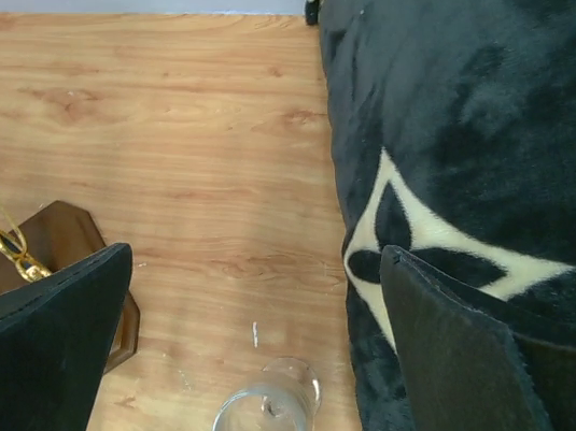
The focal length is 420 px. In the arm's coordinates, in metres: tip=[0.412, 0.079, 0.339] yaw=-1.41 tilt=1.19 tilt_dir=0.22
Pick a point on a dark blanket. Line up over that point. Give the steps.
Dark blanket: at (471, 55)
Where the gripper would land: (310, 311)
Offset right in the picture ~ 0.107 m
Offset up in the picture ~ 0.119 m
Picture right, in the arm's axes = (cos(yaw), sin(yaw)) = (cos(-1.41), sin(-1.41)) = (0.160, -0.987)
Picture up, in the arm's axes = (-sin(yaw), cos(yaw)) = (0.987, 0.160)
Move = offset right * picture right + offset up * picture up = 0.107 * (0.160, -0.987) + 0.119 * (0.987, 0.160) = (0.135, -0.087) m
New position = tip + move = (0.412, 0.079) + (0.135, -0.087) = (0.547, -0.008) m
Distance to move = sqrt(0.135**2 + (-0.087)**2) = 0.161 m
Already lined up (within 0.02 m)? 0.161 >= 0.02, so no
